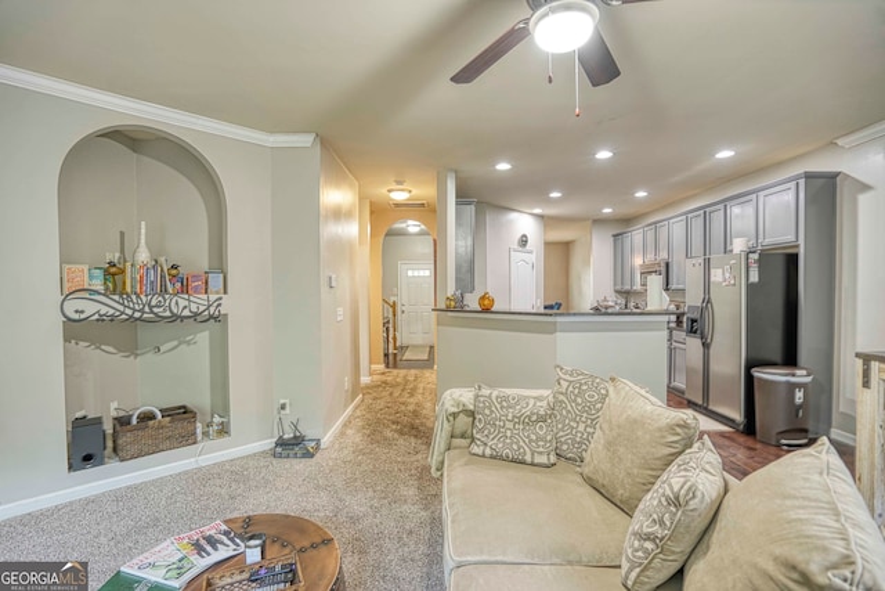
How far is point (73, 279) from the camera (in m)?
2.727
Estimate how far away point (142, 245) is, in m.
3.066
